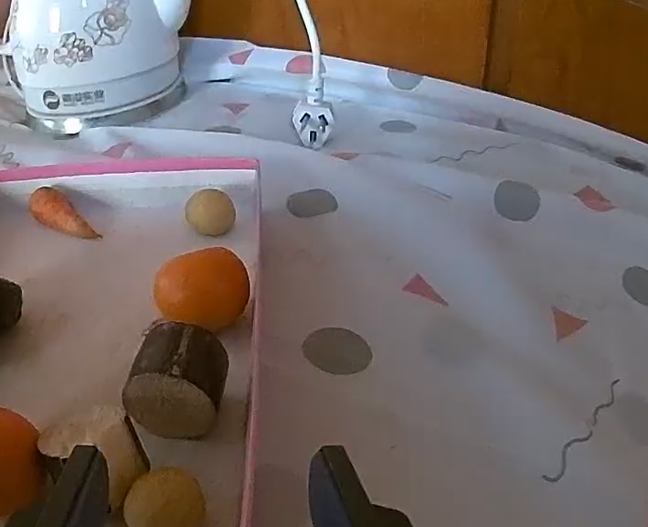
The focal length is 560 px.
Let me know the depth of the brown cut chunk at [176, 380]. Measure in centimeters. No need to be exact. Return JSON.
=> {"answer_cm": 18}
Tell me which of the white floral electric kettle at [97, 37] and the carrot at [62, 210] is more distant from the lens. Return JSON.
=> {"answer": "white floral electric kettle"}
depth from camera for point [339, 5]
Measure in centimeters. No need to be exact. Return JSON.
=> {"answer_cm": 49}
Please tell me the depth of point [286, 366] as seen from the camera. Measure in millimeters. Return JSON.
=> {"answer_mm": 235}
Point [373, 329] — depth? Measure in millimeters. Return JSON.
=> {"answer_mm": 260}
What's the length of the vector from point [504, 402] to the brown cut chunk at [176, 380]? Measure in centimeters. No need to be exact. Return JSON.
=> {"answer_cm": 14}
